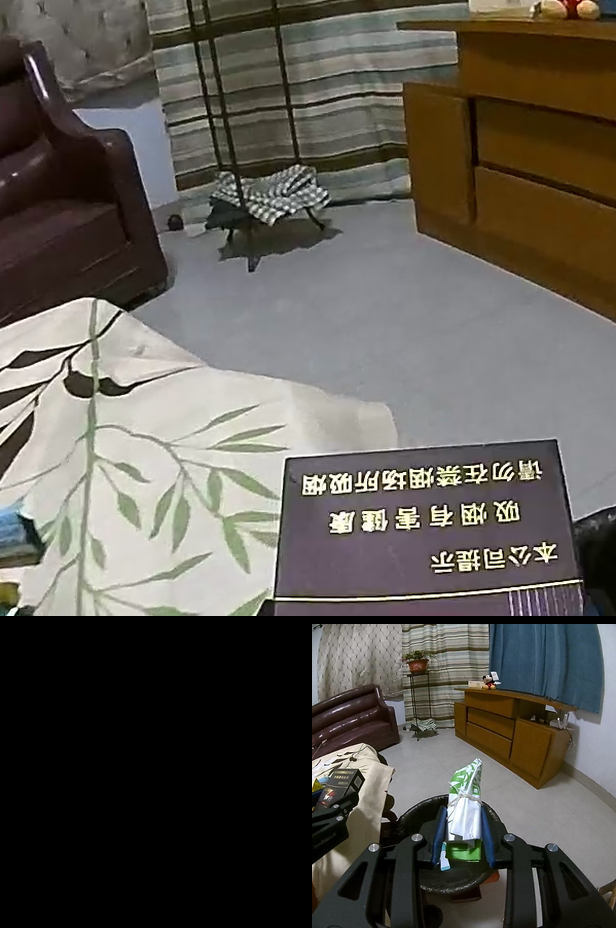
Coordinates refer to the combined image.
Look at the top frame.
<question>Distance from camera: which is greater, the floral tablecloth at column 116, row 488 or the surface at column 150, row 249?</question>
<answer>The surface at column 150, row 249.</answer>
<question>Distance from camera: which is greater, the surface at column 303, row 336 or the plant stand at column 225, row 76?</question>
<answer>The plant stand at column 225, row 76.</answer>
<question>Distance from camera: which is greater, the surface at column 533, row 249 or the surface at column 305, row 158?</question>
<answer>The surface at column 305, row 158.</answer>
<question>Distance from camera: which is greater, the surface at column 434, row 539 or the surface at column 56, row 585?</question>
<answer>The surface at column 56, row 585.</answer>
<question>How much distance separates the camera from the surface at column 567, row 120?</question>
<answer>Roughly 1.25 meters.</answer>
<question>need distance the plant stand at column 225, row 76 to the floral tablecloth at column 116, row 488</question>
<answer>Roughly 2.01 meters.</answer>
